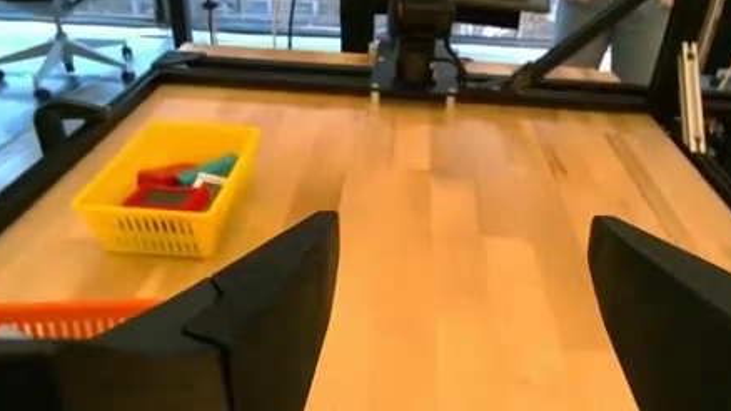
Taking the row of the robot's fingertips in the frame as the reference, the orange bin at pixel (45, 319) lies below it.
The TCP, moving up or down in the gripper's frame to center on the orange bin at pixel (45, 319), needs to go 16.4 cm down.
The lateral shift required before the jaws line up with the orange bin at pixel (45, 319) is 24.1 cm to the left.
